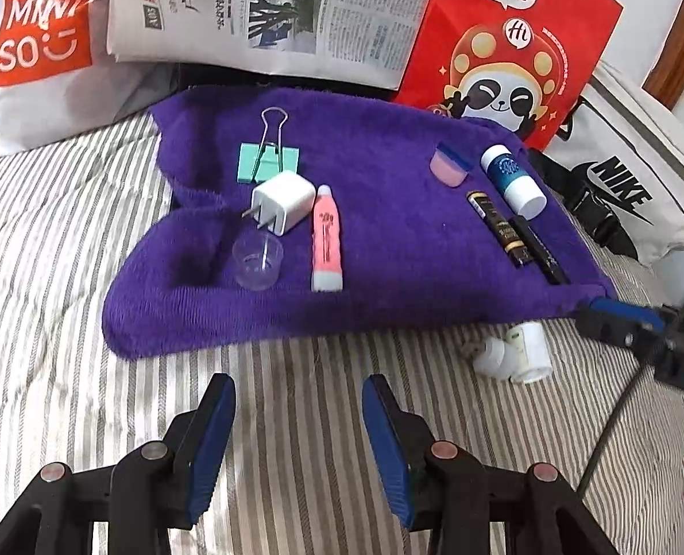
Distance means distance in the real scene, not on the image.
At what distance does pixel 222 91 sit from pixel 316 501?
291 millimetres

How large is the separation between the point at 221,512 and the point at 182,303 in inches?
3.72

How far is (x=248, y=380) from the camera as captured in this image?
16.2 centimetres

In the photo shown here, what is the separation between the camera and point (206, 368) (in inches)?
6.27

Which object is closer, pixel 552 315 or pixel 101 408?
pixel 101 408

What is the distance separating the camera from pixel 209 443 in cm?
8.1

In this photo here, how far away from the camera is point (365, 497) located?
144 mm

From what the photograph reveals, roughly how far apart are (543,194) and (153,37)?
0.352 metres

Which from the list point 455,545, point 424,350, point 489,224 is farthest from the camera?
point 489,224

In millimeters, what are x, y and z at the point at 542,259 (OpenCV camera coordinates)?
(175, -17, 271)

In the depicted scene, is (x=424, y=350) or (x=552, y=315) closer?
(x=424, y=350)

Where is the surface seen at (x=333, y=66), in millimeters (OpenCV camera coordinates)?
(-2, -184, 269)

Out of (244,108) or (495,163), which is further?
(495,163)

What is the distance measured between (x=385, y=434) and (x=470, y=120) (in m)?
0.350

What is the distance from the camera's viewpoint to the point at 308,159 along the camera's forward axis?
26.5 cm

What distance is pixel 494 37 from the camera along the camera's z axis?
266 mm

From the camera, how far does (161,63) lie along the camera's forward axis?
0.812 ft

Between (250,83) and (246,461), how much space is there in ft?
0.918

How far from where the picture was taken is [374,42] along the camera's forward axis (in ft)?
0.881

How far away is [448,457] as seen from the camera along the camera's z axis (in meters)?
0.074

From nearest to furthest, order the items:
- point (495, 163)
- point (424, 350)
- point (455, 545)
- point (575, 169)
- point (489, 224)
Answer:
point (455, 545)
point (424, 350)
point (489, 224)
point (495, 163)
point (575, 169)

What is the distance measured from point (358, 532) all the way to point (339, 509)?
0.050 feet

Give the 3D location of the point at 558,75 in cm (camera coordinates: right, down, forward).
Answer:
(25.4, -23.0, 29.8)
